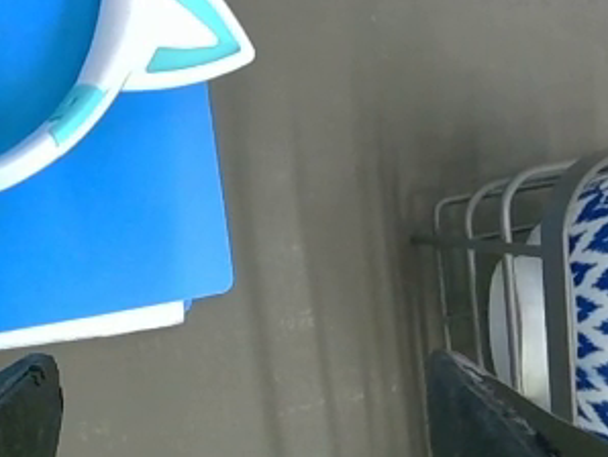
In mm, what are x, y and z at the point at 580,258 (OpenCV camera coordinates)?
(86, 9, 256)

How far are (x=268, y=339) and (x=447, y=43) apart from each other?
142 mm

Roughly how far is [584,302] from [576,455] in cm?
16.4

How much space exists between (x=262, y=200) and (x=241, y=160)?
18 mm

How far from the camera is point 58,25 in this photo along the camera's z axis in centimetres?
27.1

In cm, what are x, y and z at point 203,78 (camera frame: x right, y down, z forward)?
(-3.5, -5.1, 27.4)

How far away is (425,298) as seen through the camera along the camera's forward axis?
34.2cm

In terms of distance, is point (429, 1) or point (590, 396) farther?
point (429, 1)

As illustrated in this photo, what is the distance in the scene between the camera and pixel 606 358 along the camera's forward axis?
0.244 metres

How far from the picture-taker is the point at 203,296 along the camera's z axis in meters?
0.300

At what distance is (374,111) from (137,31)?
109 mm

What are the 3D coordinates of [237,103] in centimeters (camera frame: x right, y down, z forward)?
(-2.6, -4.8, 30.5)

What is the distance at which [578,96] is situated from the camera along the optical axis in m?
0.365

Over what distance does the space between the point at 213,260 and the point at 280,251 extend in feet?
0.097

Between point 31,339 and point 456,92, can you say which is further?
point 456,92

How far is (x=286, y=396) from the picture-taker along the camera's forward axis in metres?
0.321

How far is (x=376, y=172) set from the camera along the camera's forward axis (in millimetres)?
330

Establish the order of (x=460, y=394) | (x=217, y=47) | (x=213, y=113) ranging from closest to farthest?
(x=460, y=394) < (x=217, y=47) < (x=213, y=113)

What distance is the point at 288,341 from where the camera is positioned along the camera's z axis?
12.59 inches

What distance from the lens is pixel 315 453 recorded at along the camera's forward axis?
0.328m

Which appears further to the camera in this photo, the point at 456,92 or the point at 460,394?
the point at 456,92

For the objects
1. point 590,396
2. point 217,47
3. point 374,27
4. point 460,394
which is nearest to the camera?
point 460,394

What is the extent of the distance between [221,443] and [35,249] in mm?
106
